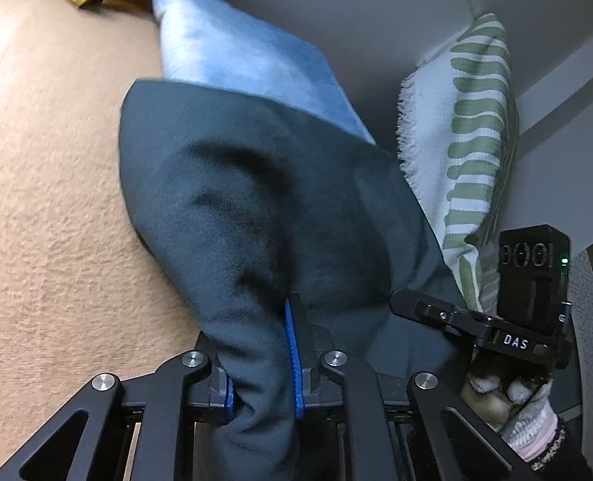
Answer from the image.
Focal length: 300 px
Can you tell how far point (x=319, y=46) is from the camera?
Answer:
390 millimetres
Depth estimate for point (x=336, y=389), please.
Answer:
70 millimetres
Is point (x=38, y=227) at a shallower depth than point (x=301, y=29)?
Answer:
Yes
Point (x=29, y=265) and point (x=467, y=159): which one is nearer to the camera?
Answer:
Point (x=29, y=265)
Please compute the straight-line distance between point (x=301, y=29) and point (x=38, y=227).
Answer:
424 millimetres
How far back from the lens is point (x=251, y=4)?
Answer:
290 millimetres
